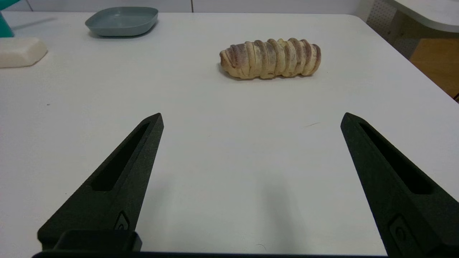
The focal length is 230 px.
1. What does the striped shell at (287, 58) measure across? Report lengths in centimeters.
Around 5.8 cm
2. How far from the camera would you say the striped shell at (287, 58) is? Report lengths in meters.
Around 0.329 m
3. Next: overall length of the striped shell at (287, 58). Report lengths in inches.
Around 5.7 in
